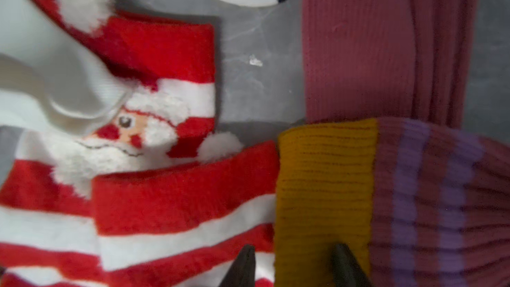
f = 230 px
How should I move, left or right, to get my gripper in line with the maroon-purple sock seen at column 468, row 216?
Right.

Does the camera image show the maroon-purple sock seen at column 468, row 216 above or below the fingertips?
Above.

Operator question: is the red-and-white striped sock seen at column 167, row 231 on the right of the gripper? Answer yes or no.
No.

